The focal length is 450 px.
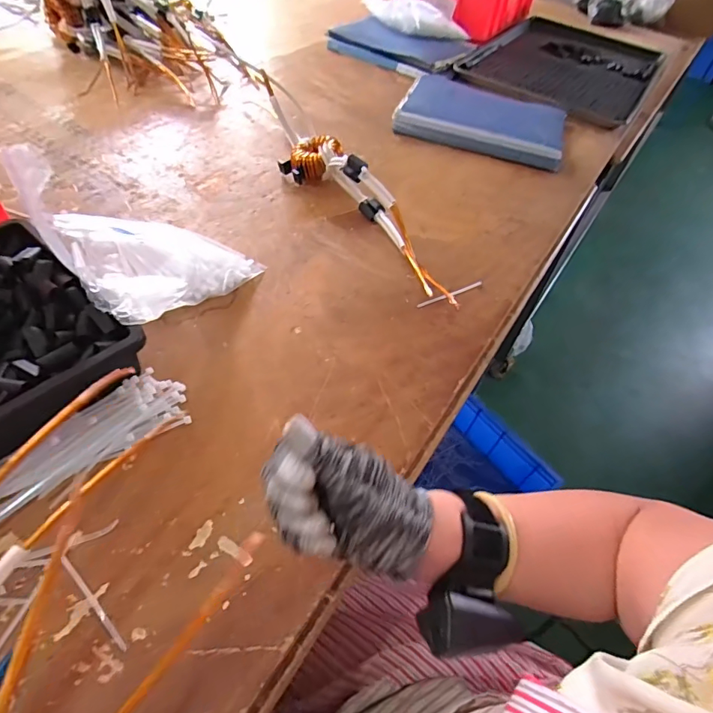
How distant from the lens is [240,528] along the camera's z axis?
0.382 m

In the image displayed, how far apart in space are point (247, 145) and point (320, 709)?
2.594 ft

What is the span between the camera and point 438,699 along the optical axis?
0.423 metres

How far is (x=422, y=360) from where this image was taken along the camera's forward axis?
516mm

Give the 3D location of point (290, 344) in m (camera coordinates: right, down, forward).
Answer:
(-0.074, -0.013, 0.509)

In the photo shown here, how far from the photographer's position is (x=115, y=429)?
420mm

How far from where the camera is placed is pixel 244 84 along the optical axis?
3.028ft

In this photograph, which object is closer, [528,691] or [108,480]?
[528,691]

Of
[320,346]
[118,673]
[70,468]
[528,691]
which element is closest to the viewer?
[528,691]

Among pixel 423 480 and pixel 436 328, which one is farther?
pixel 423 480

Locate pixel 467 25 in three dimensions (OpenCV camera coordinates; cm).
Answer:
(28.9, -86.1, 118.1)

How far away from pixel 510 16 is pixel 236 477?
1.459 m

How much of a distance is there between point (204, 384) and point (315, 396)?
0.113 meters

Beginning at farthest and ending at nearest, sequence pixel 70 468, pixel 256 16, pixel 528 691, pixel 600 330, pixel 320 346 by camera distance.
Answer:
pixel 600 330, pixel 256 16, pixel 320 346, pixel 70 468, pixel 528 691

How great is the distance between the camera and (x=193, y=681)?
1.041 ft

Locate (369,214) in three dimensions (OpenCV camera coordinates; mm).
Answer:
(20, -206, 660)

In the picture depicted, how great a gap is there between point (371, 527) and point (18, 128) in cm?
86.0

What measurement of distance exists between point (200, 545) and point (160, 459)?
9.1cm

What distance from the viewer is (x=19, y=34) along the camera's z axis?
3.231ft

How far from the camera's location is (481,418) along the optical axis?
1.175m

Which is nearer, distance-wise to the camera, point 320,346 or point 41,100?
point 320,346

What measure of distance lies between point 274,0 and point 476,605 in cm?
159.7

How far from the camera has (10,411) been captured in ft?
1.208
